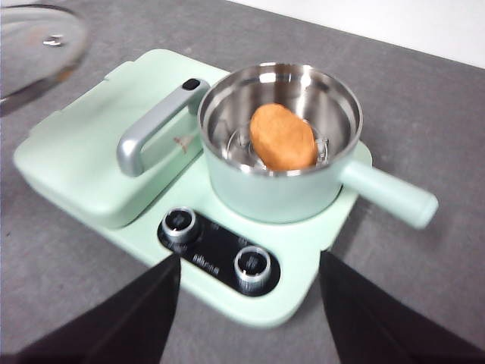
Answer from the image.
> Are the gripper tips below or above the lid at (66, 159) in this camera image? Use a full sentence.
In the camera image, the gripper tips are below the lid at (66, 159).
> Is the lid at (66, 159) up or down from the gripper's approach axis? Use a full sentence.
In the tool frame, pointing straight at the lid at (66, 159) requires the gripper to move down.
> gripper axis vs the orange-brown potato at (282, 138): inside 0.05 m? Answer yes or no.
yes
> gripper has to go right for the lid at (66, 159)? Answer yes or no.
no
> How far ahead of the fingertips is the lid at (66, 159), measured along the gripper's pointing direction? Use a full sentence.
Counting only the direction the gripper points, the lid at (66, 159) is ahead of the jaw tips by 25.0 cm.
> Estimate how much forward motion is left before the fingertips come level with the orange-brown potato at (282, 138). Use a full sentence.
In the gripper's forward direction, the gap from the tips to the orange-brown potato at (282, 138) measures 20.4 cm.
